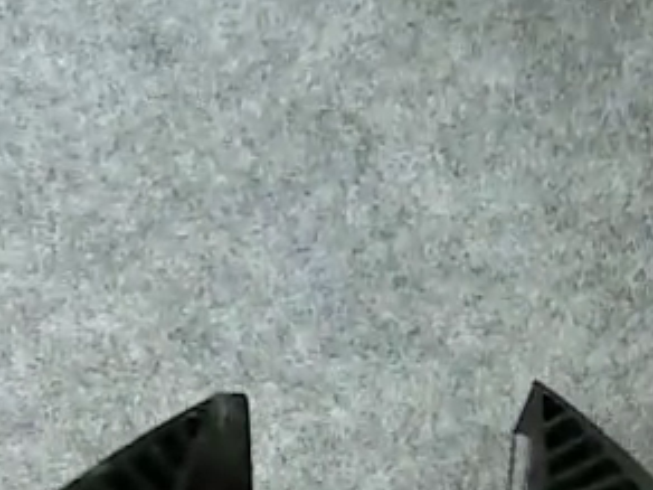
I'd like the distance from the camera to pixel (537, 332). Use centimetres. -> 23.9
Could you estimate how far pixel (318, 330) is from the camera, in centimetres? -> 24.7
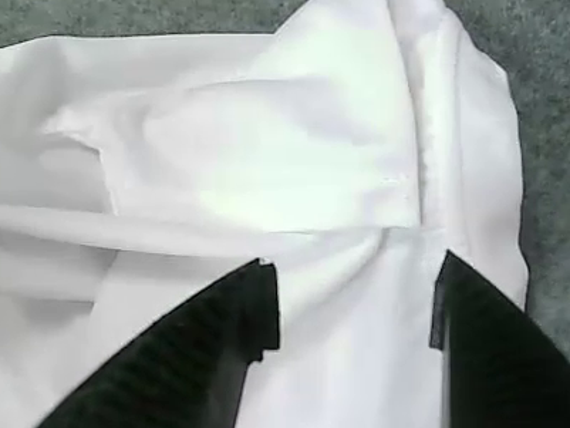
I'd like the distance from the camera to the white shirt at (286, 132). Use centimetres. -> 23.2
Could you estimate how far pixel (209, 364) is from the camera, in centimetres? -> 10.3
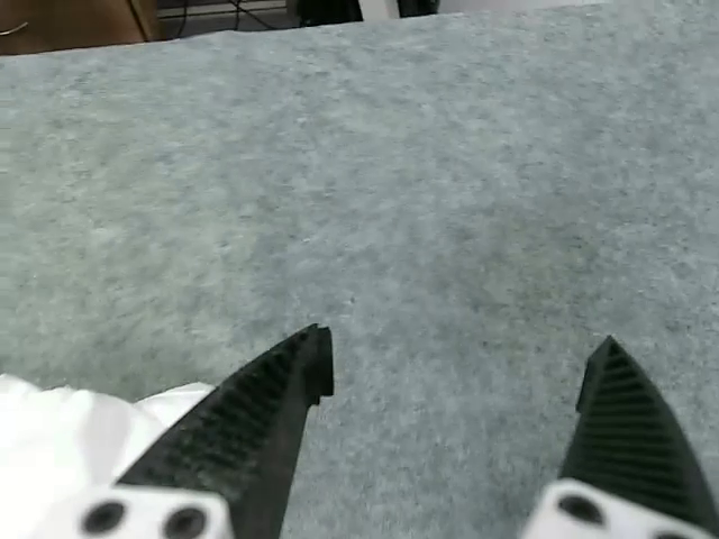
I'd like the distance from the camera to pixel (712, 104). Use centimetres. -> 27.1
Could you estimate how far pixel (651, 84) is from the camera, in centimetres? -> 27.9
